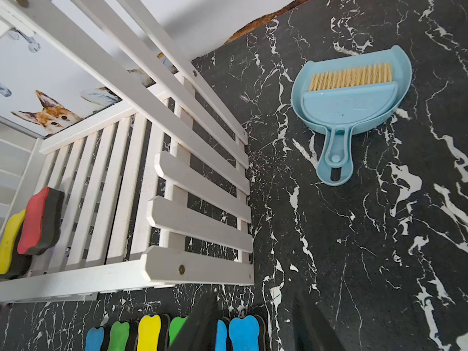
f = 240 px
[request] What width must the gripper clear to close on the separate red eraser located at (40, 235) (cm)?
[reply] 4 cm
